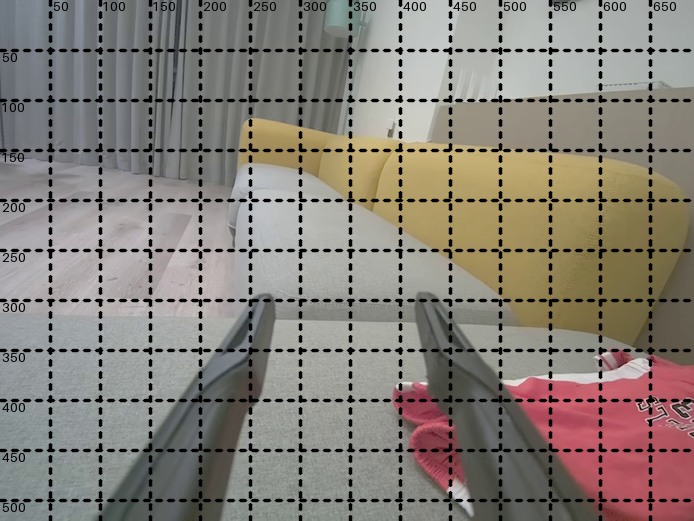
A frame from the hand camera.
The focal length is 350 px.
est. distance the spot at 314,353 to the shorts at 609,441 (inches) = 9.9
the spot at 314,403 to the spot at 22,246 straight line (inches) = 62.9
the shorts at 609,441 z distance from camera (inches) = 9.9
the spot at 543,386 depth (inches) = 12.4
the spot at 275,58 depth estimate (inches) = 128.6
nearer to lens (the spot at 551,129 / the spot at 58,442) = spot at 58,442
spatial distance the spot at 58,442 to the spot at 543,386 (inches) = 14.6
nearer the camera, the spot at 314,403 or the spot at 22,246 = spot at 314,403
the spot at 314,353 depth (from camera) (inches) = 13.9
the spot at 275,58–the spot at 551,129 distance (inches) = 112.2
